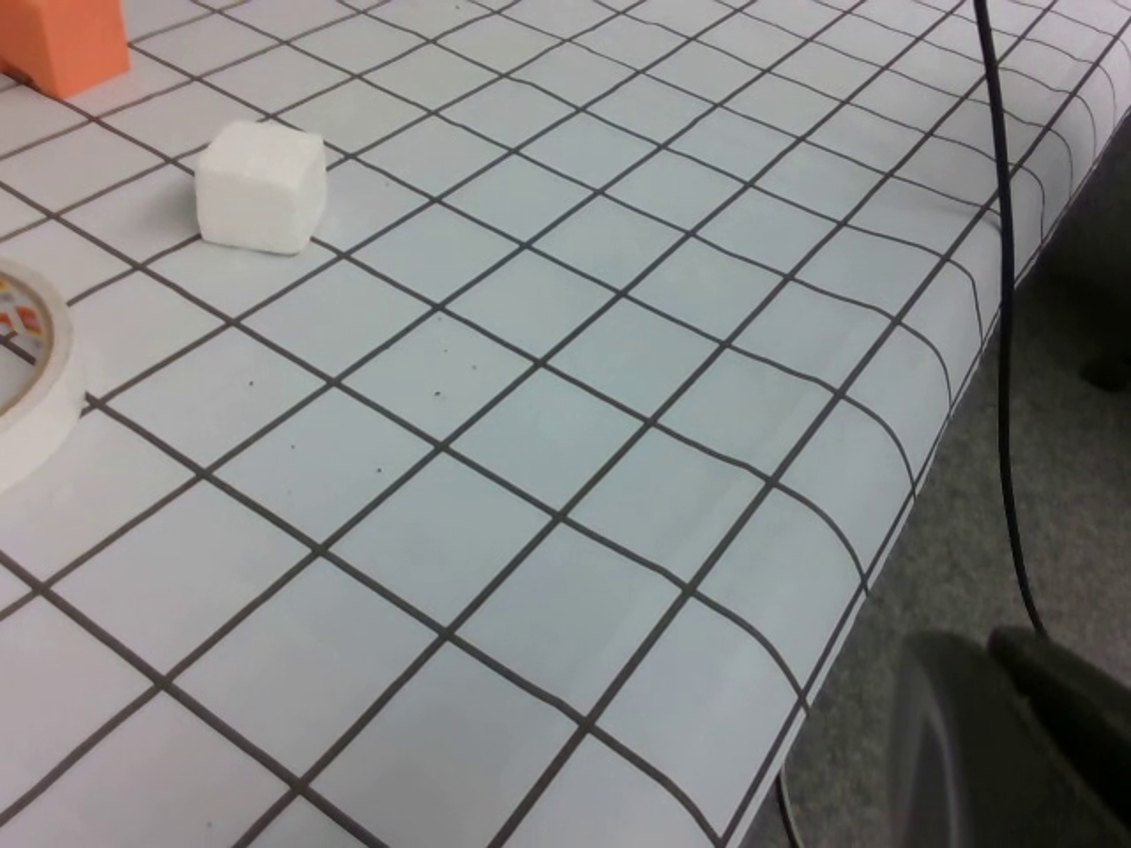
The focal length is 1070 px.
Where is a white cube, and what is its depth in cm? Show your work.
Pixel: (260, 172)
Endpoints: (197, 178), (325, 194)
Apparent size = sqrt((325 - 197)**2 + (194 - 178)**2) = 129 px
Physical size ~ 4.3 cm
Depth = focal length * physical size / apparent size = 1070 * 4.3 / 129 = 35.7 cm
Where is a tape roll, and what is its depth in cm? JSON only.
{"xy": [37, 419], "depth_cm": 27.4}
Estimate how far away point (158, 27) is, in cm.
47.9
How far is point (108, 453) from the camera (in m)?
0.289
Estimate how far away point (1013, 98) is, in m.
0.536
